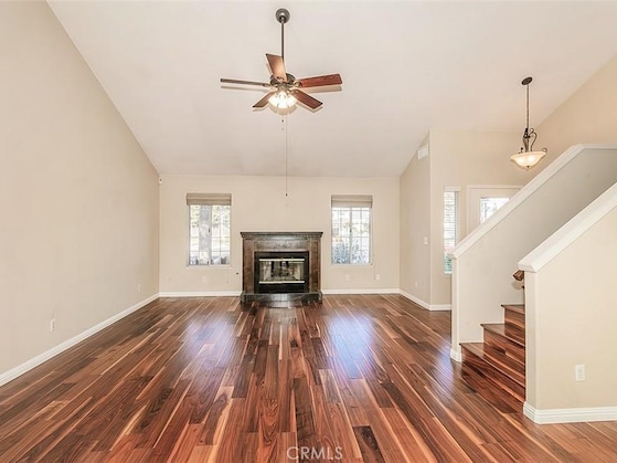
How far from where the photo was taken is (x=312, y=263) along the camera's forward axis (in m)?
6.46

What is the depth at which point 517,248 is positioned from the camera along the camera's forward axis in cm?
324

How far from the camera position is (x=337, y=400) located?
7.93 ft

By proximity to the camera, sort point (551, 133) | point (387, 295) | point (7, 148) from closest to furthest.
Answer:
point (7, 148)
point (551, 133)
point (387, 295)

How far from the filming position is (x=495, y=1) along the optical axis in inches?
126

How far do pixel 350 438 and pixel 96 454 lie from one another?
1555 mm

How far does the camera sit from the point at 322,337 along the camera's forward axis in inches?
155

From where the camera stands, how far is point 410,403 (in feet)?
7.77

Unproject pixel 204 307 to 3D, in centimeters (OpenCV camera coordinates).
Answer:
(-189, 139, 555)

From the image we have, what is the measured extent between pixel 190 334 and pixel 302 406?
7.56ft

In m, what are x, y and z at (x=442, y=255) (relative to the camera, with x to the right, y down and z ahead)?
(2.36, 0.43, 5.33)

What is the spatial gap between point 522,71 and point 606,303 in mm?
3447

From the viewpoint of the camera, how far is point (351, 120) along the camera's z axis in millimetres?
5036

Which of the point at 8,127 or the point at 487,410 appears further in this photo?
the point at 8,127

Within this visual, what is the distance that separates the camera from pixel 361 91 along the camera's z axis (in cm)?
441

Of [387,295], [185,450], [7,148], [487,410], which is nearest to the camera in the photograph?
[185,450]

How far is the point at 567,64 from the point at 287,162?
4.58 m

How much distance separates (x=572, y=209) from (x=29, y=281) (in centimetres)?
555

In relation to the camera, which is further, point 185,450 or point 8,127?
point 8,127

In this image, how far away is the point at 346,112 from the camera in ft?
15.9

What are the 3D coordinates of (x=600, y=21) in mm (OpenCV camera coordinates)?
(3454, -2476, 3549)

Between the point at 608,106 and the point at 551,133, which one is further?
the point at 551,133

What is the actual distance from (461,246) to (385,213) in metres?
3.70
